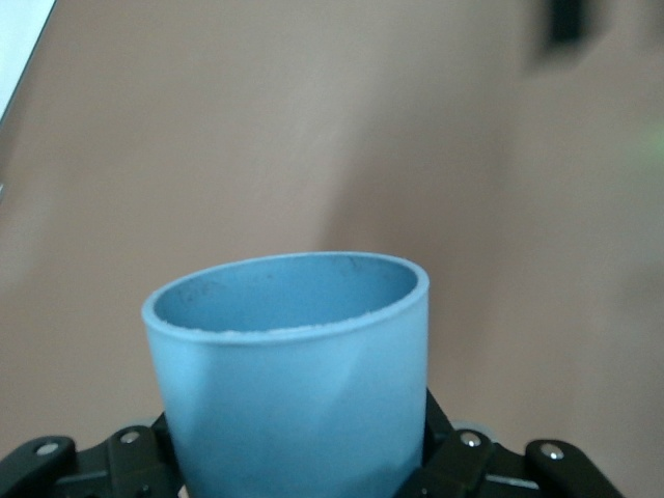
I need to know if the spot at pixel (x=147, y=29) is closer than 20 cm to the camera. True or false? false
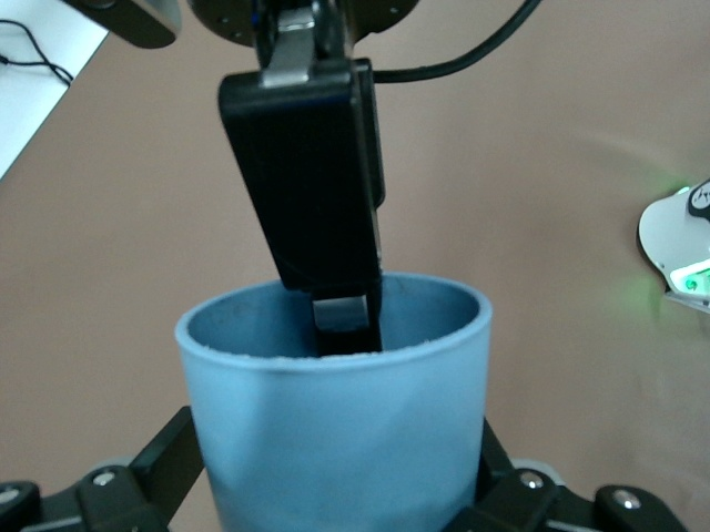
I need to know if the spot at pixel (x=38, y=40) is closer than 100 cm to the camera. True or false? true
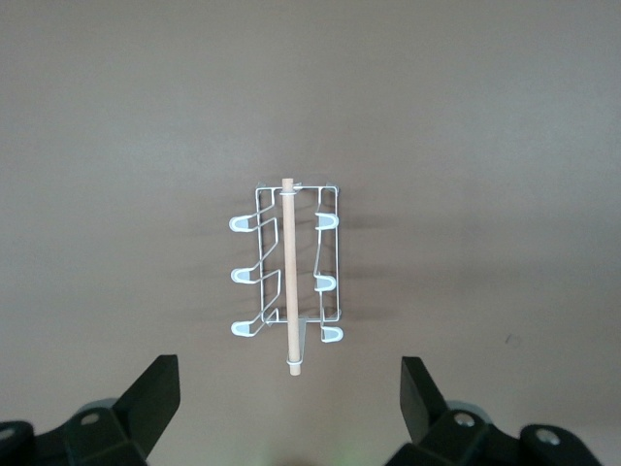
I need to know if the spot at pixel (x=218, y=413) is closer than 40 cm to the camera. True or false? false
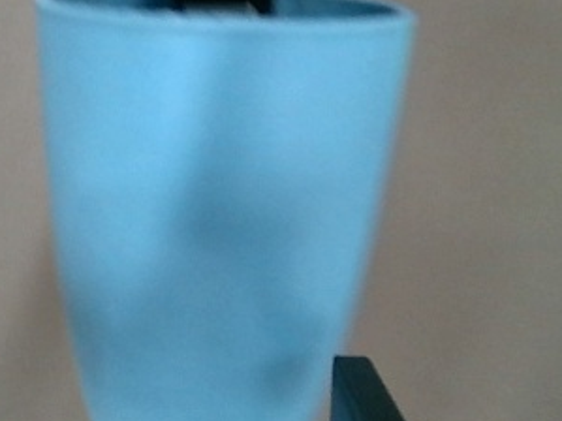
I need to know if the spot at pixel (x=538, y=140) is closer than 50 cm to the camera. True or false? false
